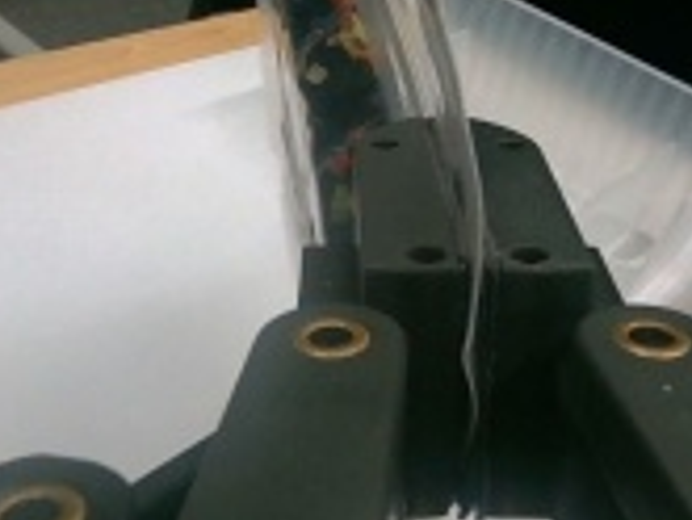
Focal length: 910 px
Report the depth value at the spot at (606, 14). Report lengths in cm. 107.5
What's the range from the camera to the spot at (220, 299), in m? 0.418
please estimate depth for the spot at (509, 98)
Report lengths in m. 0.562
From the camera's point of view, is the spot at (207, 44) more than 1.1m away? No.
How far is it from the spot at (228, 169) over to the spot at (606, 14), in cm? 72.8
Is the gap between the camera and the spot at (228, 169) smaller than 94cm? Yes.
